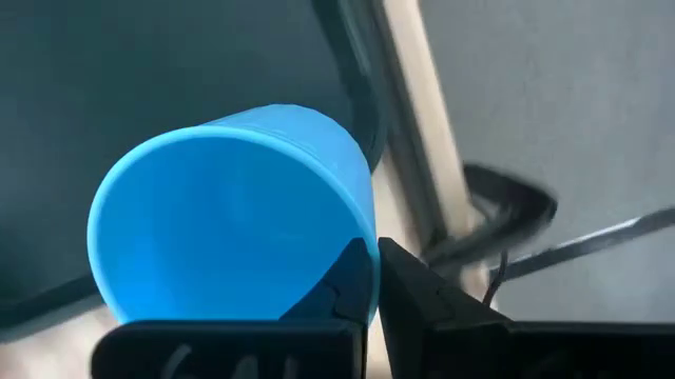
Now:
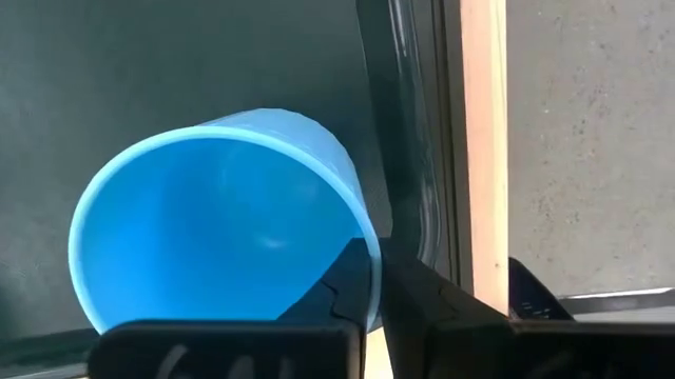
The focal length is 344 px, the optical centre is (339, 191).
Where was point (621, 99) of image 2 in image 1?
[553, 56]
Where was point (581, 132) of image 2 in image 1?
[526, 92]
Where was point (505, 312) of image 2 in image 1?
[458, 173]
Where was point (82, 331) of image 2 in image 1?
hidden
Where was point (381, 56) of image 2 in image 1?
out of view
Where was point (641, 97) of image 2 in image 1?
[569, 52]
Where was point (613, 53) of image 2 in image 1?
[535, 18]
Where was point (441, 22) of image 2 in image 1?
out of view
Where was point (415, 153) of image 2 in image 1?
[355, 49]
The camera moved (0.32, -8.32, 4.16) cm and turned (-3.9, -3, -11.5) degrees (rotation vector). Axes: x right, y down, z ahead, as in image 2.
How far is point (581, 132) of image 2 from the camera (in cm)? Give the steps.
Same point in image 1: (526, 92)
Lens distortion: small
With the camera's turn undone = (526, 92) rotated by (3.9, 3, 11.5) degrees = (573, 106)
Shift in y = 106 - 132 = -26 px
Pixels from centre = 106 - 191 = -85 px
Depth = (focal length · move down - pixels from centre · move ahead) / shift = (344 · (-8.32) - (-85) · 4.16) / (-26) = (-2862.08 - (-353.6)) / (-26) = -2508.48 / (-26) = 96.5 cm
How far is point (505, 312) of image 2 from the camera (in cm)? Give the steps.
Same point in image 1: (458, 173)
Lens distortion: small
With the camera's turn undone = (458, 173) rotated by (3.9, 3, 11.5) degrees = (483, 176)
Shift in y = 176 - 312 = -136 px
Pixels from centre = 176 - 191 = -15 px
Depth = (focal length · move down - pixels from centre · move ahead) / shift = (344 · (-8.32) - (-15) · 4.16) / (-136) = (-2862.08 - (-62.4)) / (-136) = -2799.68 / (-136) = 20.6 cm
